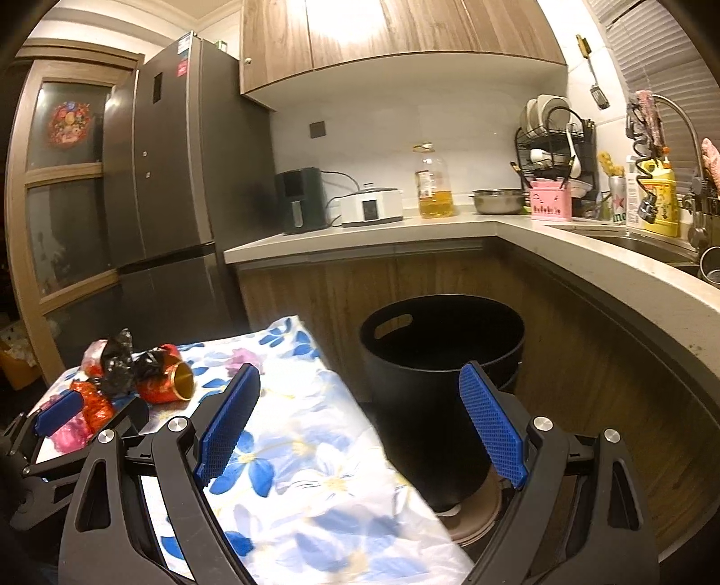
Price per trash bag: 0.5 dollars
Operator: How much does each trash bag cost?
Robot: Each trash bag costs 0.5 dollars.
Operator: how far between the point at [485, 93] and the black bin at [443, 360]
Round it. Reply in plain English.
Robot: roughly 1.41 m
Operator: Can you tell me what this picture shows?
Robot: It shows a kitchen with wooden cabinets, a tall fridge, a black bin and a flower-patterned tablecloth with some trash on it.
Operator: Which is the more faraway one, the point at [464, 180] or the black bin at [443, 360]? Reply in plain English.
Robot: The point at [464, 180] lies farther out.
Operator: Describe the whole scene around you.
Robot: You are in a kitchen with a curved light countertop, wood-look cabinets and a tall dark fridge. A table with a blue and white floral cover holds a can and some crumpled wrappers, and a black bin stands beside it. On the counter there are small appliances, a bottle of yellow liquid, a metal bowl and a dish rack near the sink.
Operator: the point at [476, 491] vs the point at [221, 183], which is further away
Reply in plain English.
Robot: Looks like the point at [221, 183].
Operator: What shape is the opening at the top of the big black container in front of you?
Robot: Round
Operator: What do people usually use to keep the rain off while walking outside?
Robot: An umbrella
